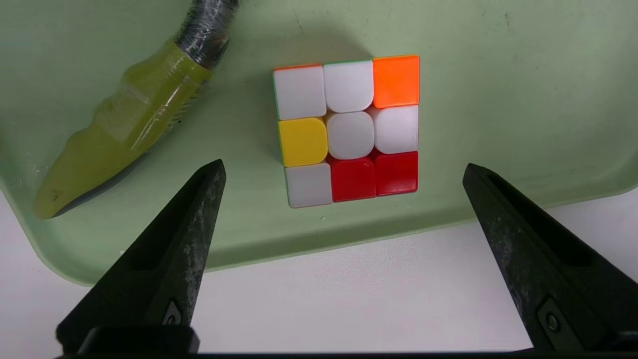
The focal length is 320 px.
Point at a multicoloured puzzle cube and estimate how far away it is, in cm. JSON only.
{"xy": [349, 130], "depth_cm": 12.3}
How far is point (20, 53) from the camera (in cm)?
14.8
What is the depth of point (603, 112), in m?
0.199
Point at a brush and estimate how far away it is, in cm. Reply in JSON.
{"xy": [125, 125], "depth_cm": 13.8}
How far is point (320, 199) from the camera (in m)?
0.131
